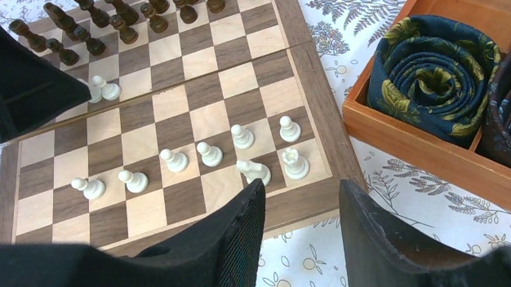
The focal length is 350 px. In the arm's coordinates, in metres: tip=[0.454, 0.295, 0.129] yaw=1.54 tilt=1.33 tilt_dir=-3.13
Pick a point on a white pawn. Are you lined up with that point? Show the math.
White pawn: at (136, 181)
Where the gripper would land if lowered vertically: (331, 241)
Offset right in the picture ≈ -0.143 m
Offset up in the picture ≈ 0.044 m
Picture right, in the arm's axes = (cos(yaw), sin(yaw)) = (cos(1.54), sin(1.54)) = (0.031, 1.000)
Picture up, in the arm's axes = (-sin(yaw), cos(yaw)) = (-1.000, 0.031)
Move = offset right · picture right + offset up · picture up = -0.143 · (0.031, 1.000) + 0.044 · (-1.000, 0.031) = (-0.048, -0.142) m
Goal = tip + move = (0.454, 0.295) + (-0.048, -0.142) = (0.406, 0.153) m
Distance to move = √((-0.048)² + (-0.142)²) = 0.150 m
Lined up (within 0.02 m)? 0.150 ≥ 0.02, so no
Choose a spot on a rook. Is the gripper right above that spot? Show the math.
Rook: at (19, 27)
Where the gripper would land if lowered vertically: (331, 241)
Offset right in the picture ≈ -0.279 m
Offset up in the picture ≈ 0.192 m
Picture right, in the arm's axes = (cos(yaw), sin(yaw)) = (cos(1.54), sin(1.54)) = (0.031, 1.000)
Picture up, in the arm's axes = (-sin(yaw), cos(yaw)) = (-1.000, 0.031)
Move = offset right · picture right + offset up · picture up = -0.279 · (0.031, 1.000) + 0.192 · (-1.000, 0.031) = (-0.201, -0.273) m
Goal = tip + move = (0.454, 0.295) + (-0.201, -0.273) = (0.253, 0.022) m
Distance to move = √((-0.201)² + (-0.273)²) = 0.339 m
Lined up (within 0.02 m)? 0.339 ≥ 0.02, so no
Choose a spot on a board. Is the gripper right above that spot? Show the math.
Board: at (223, 72)
Where the gripper would land if lowered vertically: (331, 241)
Offset right in the picture ≈ -0.085 m
Offset up in the picture ≈ 0.140 m
Picture right, in the arm's axes = (cos(yaw), sin(yaw)) = (cos(1.54), sin(1.54)) = (0.031, 1.000)
Picture up, in the arm's axes = (-sin(yaw), cos(yaw)) = (-1.000, 0.031)
Move = offset right · picture right + offset up · picture up = -0.085 · (0.031, 1.000) + 0.140 · (-1.000, 0.031) = (-0.143, -0.081) m
Goal = tip + move = (0.454, 0.295) + (-0.143, -0.081) = (0.311, 0.214) m
Distance to move = √((-0.143)² + (-0.081)²) = 0.164 m
Lined up (within 0.02 m)? 0.164 ≥ 0.02, so no
